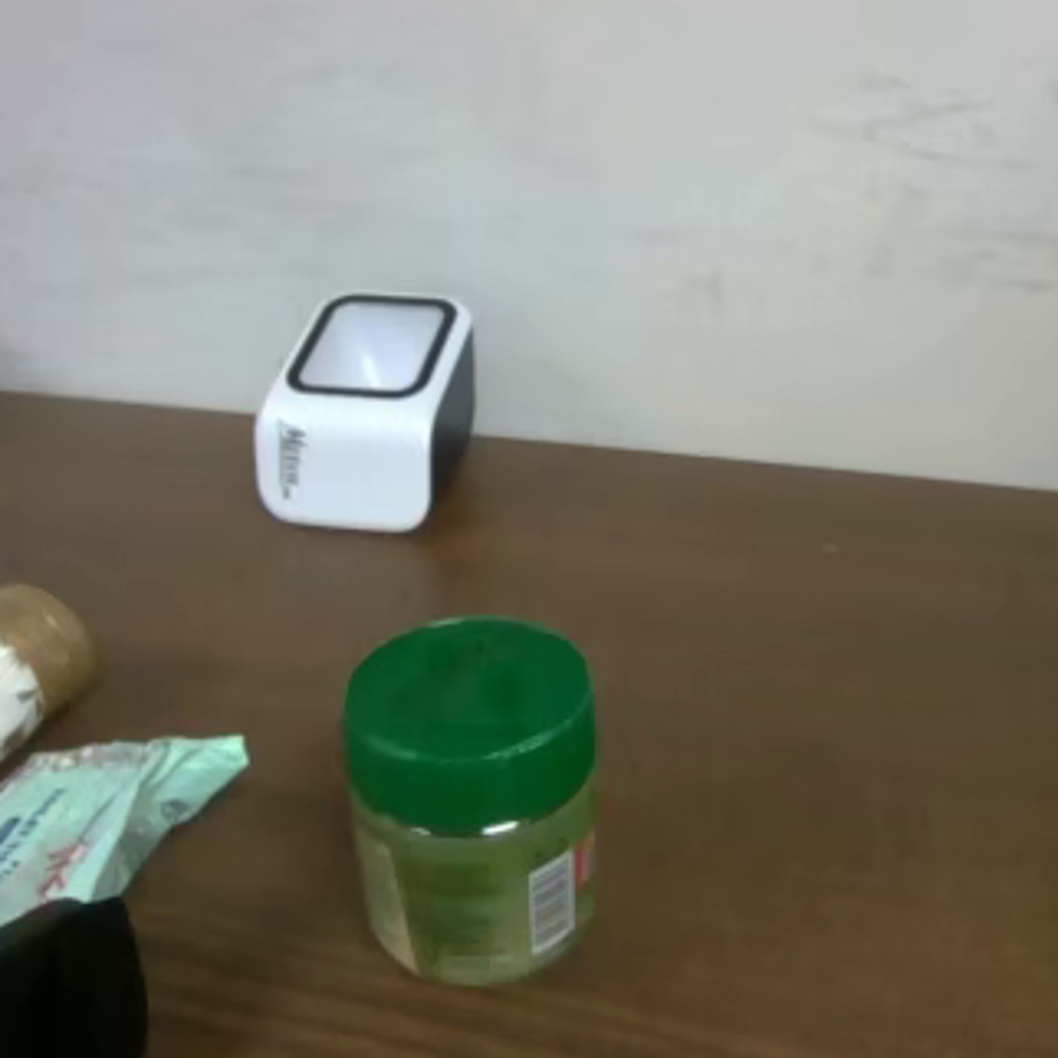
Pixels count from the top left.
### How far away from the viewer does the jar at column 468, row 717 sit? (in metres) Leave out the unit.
0.272

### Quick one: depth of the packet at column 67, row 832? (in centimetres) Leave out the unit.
29.5

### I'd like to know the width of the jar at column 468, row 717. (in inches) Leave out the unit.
2.4

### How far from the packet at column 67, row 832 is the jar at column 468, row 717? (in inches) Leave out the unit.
4.8

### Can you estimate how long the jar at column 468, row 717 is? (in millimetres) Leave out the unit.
101

